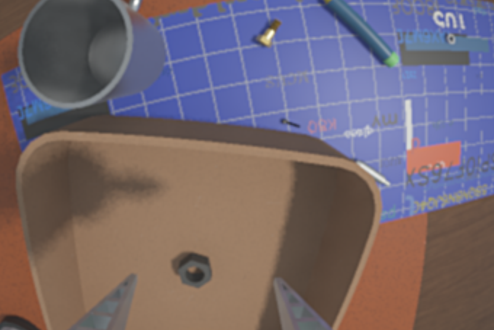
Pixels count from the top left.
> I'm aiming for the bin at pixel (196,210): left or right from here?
Left.
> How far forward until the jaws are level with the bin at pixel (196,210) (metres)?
Approximately 0.141 m.
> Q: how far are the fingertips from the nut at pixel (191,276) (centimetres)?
Approximately 16.6 cm.
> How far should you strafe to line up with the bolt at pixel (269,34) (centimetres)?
Right: 5.2 cm.
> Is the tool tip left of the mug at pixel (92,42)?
No.
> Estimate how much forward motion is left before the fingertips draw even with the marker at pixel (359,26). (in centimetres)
Approximately 12.8 cm.
